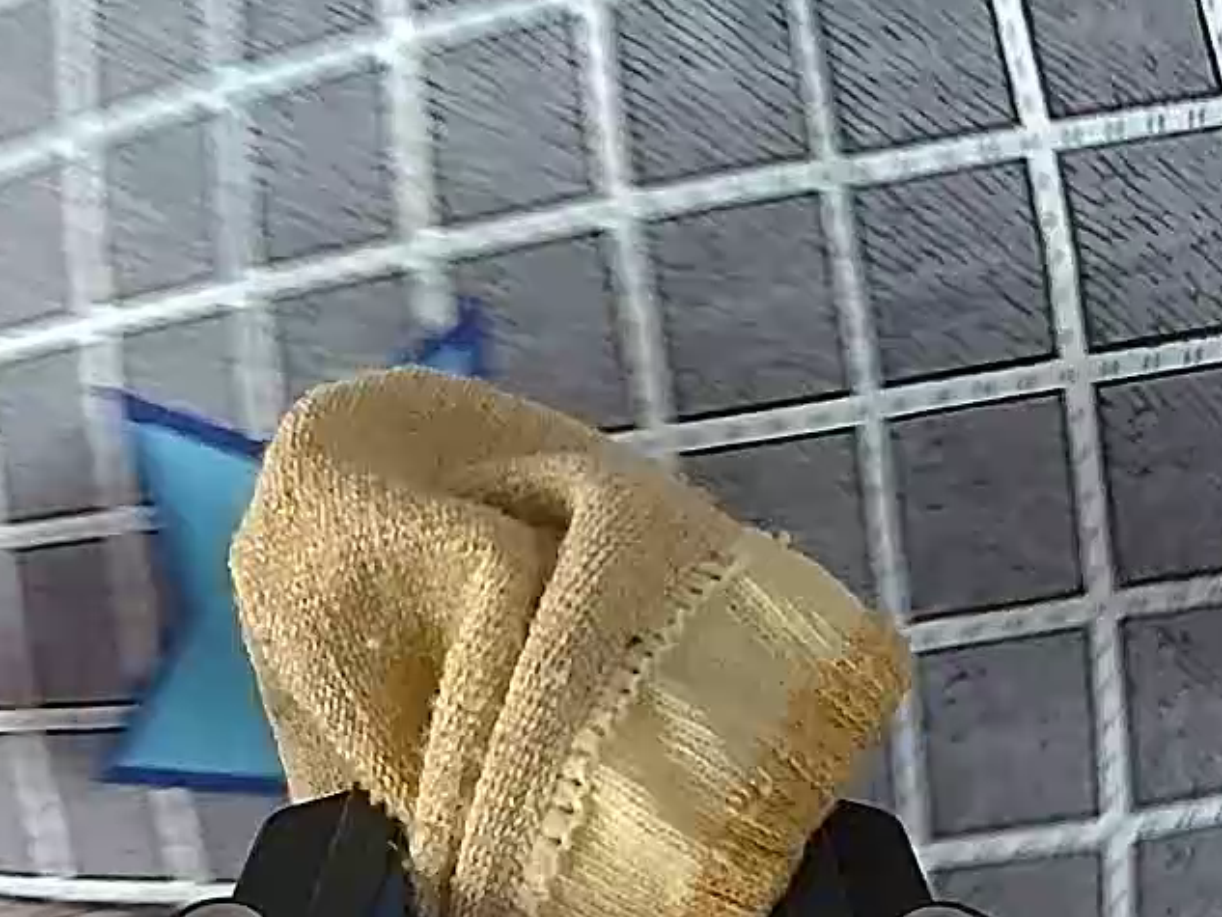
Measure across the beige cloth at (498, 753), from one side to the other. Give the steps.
Actual size ~ 4.4 cm
Edges: (423, 913), (638, 458)
Size in the image = sqrt((638 - 423)**2 + (913 - 458)**2) = 503 px
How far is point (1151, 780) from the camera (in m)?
0.185
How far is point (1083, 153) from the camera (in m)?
0.187
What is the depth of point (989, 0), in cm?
19.0
